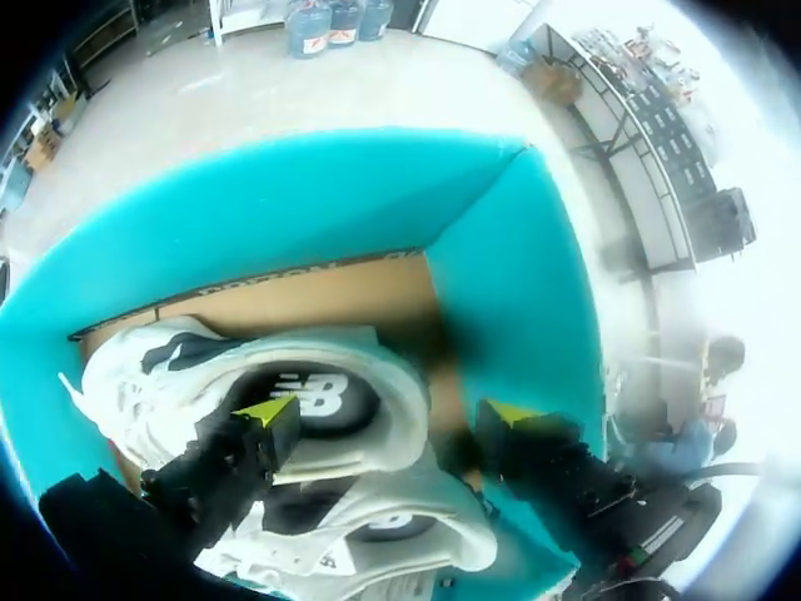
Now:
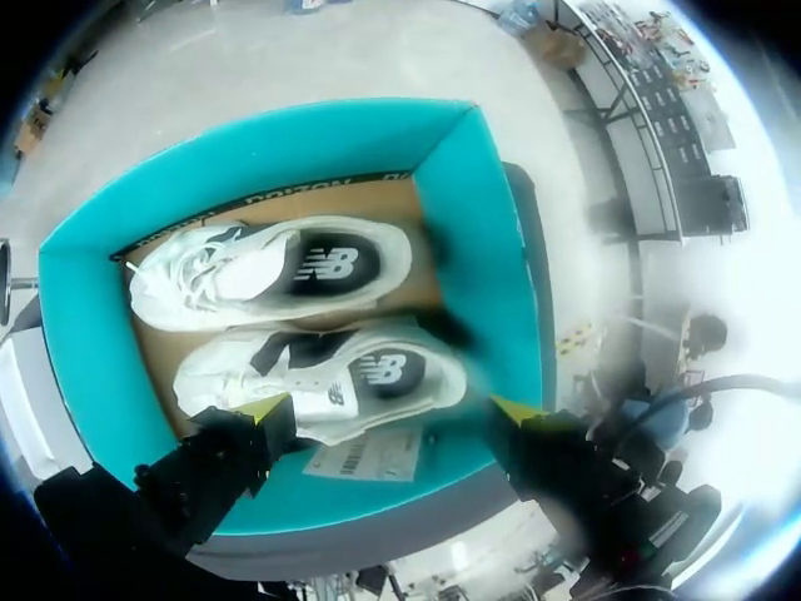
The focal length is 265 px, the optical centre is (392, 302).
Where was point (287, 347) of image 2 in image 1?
[259, 501]
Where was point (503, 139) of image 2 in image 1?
hidden
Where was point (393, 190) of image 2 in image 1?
[398, 273]
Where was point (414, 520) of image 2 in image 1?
out of view
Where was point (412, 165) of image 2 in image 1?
[427, 238]
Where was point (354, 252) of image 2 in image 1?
[343, 380]
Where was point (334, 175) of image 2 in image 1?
[313, 259]
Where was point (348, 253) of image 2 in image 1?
[334, 381]
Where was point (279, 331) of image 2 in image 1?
hidden
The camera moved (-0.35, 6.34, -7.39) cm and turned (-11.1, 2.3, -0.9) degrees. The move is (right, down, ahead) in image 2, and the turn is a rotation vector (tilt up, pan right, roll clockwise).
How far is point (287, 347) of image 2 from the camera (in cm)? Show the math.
In image 1: (259, 501)
Lens distortion: too large to triangulate
Estimated depth ≈ 21.8 cm
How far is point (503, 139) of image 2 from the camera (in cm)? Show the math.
In image 1: hidden, so can't triangulate
Estimated depth ≈ 122.4 cm
